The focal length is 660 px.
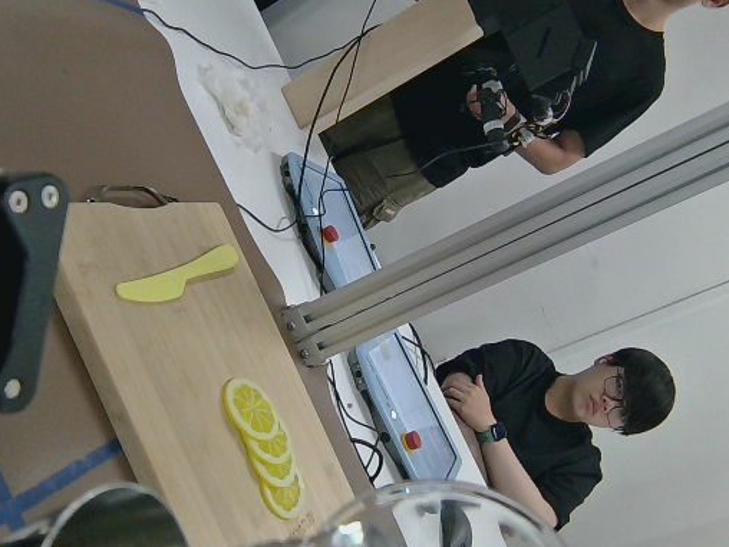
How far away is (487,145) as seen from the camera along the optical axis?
1552 millimetres

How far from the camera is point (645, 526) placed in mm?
2498

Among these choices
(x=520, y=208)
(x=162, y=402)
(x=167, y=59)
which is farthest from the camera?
(x=167, y=59)

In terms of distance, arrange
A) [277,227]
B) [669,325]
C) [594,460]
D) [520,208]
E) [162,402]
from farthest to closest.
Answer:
[669,325], [594,460], [277,227], [520,208], [162,402]

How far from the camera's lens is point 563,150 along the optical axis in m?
1.641

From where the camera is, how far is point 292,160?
114.8 cm

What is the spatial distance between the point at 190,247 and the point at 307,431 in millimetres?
203

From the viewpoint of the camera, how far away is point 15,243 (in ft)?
0.499

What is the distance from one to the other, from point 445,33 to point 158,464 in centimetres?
101.3

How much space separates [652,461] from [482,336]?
2.557 ft

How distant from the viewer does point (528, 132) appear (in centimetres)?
145.2

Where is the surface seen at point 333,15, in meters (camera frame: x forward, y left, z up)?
(2.492, 0.114, 0.958)

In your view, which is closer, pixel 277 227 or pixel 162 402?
pixel 162 402

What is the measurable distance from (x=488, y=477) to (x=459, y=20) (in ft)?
3.109

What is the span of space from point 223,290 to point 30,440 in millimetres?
237

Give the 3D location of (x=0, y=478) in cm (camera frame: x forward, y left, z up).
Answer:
(36.2, 19.9, -11.2)

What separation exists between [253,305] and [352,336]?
11.0cm

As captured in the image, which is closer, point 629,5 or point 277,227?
point 277,227

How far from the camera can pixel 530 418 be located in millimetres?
1611

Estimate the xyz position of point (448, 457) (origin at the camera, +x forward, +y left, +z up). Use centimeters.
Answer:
(118.4, -15.1, -33.1)

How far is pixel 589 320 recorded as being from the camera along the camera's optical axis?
2459mm

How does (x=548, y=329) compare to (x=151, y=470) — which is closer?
(x=151, y=470)

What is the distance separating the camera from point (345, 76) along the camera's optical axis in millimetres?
1291
